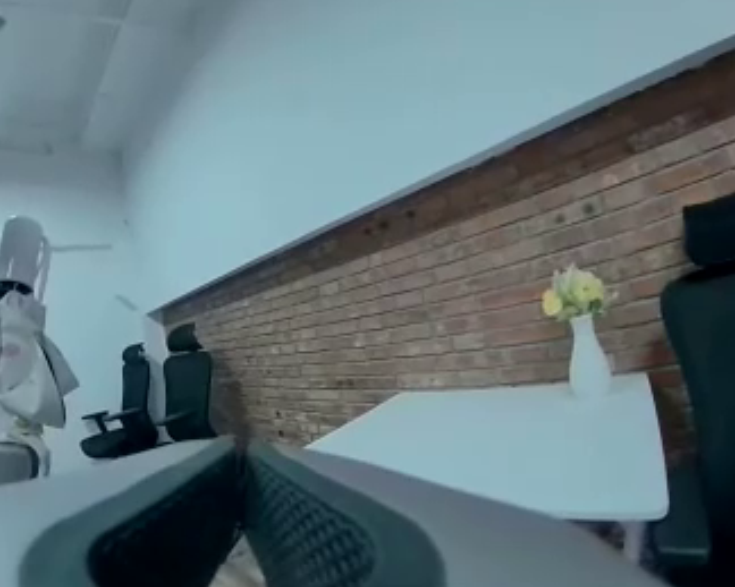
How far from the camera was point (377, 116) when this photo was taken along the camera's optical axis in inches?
43.91

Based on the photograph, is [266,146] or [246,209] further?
[246,209]

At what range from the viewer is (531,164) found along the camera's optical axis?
1.014 meters

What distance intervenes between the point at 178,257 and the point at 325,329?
50.15 inches

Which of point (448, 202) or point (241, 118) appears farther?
point (241, 118)

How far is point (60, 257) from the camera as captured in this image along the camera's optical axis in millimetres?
2145

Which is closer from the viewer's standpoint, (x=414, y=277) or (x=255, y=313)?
(x=414, y=277)

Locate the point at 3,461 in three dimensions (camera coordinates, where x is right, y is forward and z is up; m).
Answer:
(-0.191, 0.109, -0.103)

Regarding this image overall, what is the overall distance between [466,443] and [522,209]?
0.673 metres

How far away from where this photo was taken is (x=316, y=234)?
4.597 feet

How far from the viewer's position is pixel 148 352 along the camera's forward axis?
2578 mm

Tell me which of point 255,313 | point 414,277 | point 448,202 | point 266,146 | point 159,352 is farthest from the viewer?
point 159,352

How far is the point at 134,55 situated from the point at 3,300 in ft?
8.612

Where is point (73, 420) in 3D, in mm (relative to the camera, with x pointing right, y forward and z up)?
(-2334, 2055, -1144)

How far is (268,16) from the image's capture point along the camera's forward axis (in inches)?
51.46

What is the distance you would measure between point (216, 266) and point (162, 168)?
104.3 cm

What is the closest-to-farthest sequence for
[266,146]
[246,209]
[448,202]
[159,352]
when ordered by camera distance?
[448,202]
[266,146]
[246,209]
[159,352]

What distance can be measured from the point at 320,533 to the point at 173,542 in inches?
1.46

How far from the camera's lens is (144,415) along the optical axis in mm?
2184

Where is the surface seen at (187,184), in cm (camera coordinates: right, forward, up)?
(-111.2, 190.2, 71.0)

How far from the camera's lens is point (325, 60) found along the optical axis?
1.187 m

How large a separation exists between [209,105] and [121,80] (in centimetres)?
105.8

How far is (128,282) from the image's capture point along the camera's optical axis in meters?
2.605
